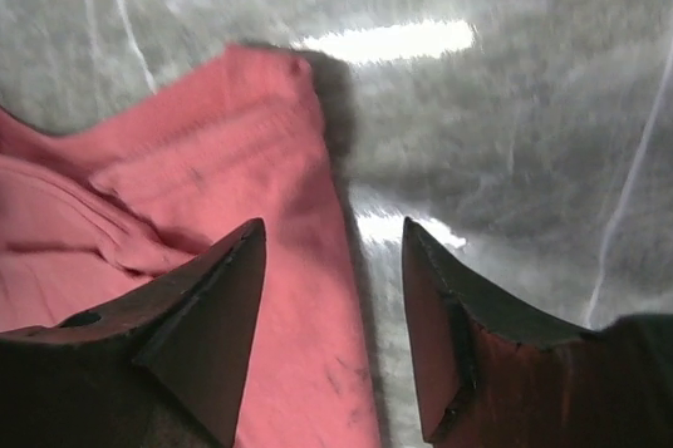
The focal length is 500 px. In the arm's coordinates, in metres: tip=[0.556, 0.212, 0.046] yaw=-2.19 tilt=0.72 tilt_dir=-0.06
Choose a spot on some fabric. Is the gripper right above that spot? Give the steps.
Fabric: pixel (75, 217)
Going straight down, the gripper lands at: (362, 207)
Gap right in the picture ≈ -0.130 m
Gap up in the picture ≈ -0.020 m
Picture right, in the arm's axes = (cos(yaw), sin(yaw)) = (cos(-2.19), sin(-2.19)) = (-0.580, -0.814)
Picture up, in the arm's axes = (-sin(yaw), cos(yaw)) = (0.814, -0.580)
Move = gap right × picture right + gap up × picture up = -0.130 × (-0.580, -0.814) + (-0.020) × (0.814, -0.580) = (0.059, 0.117) m
New position = tip + move = (0.556, 0.212) + (0.059, 0.117) = (0.615, 0.329) m
Length of the move = √(0.059² + 0.117²) = 0.131 m
Lined up (within 0.02 m)? 0.131 ≥ 0.02, so no
